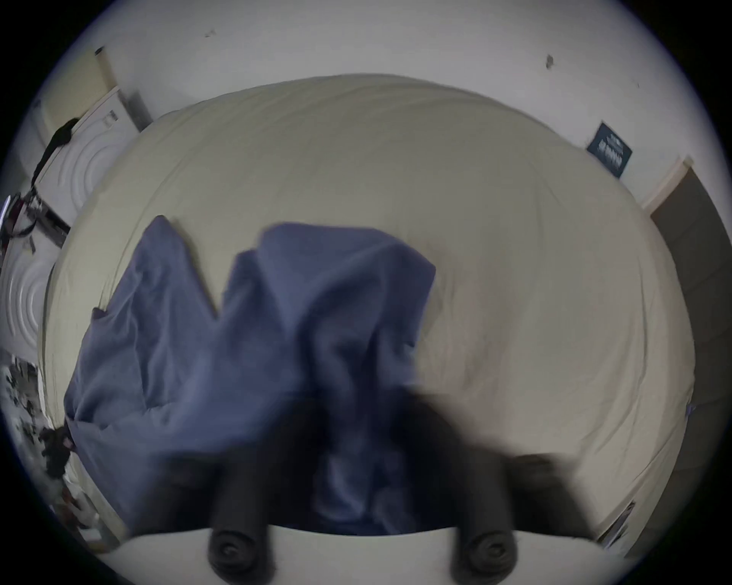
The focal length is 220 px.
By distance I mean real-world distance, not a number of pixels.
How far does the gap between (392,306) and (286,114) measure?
0.327 meters

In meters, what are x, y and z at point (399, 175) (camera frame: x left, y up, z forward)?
(-0.030, 0.105, 0.174)

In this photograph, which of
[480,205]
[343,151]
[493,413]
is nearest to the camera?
[493,413]

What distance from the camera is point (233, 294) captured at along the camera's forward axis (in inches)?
4.73

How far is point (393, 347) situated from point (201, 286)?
14.7 cm

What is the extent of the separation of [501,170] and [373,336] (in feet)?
0.757

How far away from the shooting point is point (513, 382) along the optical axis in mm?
114

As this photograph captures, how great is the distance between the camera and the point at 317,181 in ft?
0.565

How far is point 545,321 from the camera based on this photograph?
0.127 metres

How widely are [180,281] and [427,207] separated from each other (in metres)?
0.208

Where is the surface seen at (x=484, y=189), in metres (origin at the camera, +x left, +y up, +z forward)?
(-0.113, 0.098, 0.172)

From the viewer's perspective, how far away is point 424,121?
221 mm

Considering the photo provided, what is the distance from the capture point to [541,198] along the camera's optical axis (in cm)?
17.4

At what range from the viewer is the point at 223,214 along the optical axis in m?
0.162

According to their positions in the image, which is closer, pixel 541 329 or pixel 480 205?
pixel 541 329

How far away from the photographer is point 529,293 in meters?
0.134

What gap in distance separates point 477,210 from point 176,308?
0.257 m

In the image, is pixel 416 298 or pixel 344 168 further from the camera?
pixel 344 168

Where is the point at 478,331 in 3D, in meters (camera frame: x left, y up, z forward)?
(-0.072, -0.025, 0.126)

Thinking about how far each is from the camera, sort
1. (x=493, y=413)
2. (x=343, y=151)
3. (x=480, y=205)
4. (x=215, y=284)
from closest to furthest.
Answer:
(x=493, y=413)
(x=215, y=284)
(x=480, y=205)
(x=343, y=151)

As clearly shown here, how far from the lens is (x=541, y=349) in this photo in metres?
0.120

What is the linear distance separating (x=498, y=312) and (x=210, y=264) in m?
0.218

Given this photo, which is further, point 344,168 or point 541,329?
point 344,168
